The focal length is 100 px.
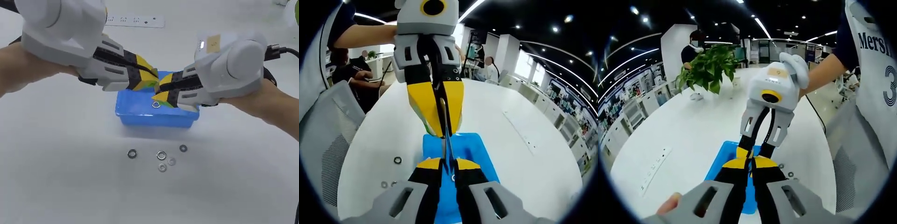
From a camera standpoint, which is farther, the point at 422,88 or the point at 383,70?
the point at 383,70

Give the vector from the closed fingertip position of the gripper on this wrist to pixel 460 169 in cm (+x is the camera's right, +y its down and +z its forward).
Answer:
(0.6, -1.1, -4.6)

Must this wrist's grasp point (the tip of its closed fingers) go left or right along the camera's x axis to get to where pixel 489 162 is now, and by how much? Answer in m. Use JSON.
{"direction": "right", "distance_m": 0.072}

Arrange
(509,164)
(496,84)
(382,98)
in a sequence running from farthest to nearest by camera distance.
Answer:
(496,84) → (382,98) → (509,164)

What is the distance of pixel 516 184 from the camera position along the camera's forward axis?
155mm

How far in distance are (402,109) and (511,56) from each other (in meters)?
4.514

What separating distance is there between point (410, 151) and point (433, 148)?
0.058m

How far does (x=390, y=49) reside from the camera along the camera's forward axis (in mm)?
3073

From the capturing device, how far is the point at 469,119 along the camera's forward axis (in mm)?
347

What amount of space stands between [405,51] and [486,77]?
230.7 centimetres

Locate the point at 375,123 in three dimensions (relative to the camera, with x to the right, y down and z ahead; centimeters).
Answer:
(-23.2, 2.9, 24.4)

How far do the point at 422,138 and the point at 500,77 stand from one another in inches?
93.86

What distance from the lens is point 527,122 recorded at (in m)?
0.405

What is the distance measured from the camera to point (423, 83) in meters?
0.079

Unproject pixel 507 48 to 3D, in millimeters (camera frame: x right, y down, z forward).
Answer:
(2319, -2635, 2779)

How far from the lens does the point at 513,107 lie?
50.9 cm

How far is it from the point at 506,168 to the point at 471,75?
7.683 ft

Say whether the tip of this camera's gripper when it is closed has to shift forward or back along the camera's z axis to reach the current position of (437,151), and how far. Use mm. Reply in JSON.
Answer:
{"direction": "forward", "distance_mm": 86}

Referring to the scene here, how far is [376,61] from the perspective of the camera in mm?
2119

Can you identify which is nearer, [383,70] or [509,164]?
[509,164]

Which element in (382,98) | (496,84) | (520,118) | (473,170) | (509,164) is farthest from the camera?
(496,84)

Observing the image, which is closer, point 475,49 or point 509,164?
point 509,164

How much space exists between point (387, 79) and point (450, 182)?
332.4 cm

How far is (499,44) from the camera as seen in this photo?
10.249 ft

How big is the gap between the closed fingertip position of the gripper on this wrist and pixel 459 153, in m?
0.107

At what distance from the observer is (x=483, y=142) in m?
0.269

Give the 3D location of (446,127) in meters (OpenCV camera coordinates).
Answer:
(-0.002, 0.011, 0.085)
